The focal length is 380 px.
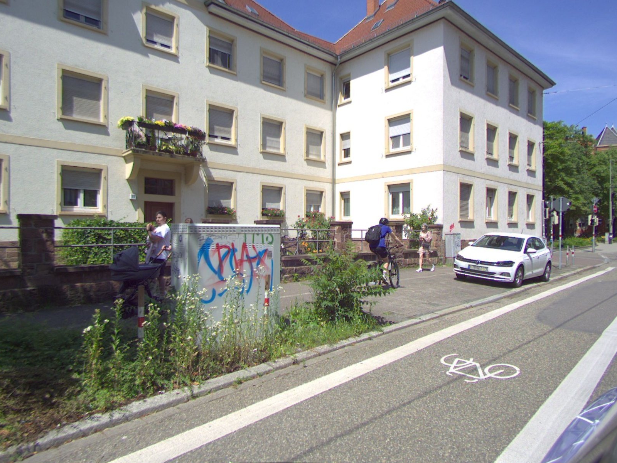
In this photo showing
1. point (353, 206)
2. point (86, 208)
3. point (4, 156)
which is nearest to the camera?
point (4, 156)

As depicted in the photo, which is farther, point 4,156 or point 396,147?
point 396,147

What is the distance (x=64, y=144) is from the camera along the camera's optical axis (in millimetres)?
11747

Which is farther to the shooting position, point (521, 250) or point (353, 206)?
point (353, 206)

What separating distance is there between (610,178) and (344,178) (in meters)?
51.4

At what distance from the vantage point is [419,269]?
537 inches

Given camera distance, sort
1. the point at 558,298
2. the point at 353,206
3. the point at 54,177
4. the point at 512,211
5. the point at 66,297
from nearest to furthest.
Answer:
the point at 66,297 → the point at 558,298 → the point at 54,177 → the point at 353,206 → the point at 512,211

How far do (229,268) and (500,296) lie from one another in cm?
742

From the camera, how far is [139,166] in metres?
13.4

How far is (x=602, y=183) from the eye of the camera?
5404 centimetres

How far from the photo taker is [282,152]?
58.8 feet

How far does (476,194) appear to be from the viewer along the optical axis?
18.2m

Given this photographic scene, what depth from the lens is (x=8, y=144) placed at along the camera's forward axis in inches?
423

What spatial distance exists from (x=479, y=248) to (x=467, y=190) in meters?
7.02

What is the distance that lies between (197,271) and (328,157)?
53.6 feet

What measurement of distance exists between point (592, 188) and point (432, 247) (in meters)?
43.0

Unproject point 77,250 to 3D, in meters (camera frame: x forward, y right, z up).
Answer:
(7.90, -4.96, -0.40)

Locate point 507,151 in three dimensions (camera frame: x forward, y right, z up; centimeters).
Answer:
(2051, 1020, 401)

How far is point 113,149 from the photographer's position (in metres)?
12.8

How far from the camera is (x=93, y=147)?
12.3 m

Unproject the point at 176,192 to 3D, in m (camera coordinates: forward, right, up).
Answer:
(14.37, -5.10, 1.45)

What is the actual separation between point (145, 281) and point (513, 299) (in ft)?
26.0

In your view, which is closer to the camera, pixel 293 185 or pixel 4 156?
pixel 4 156
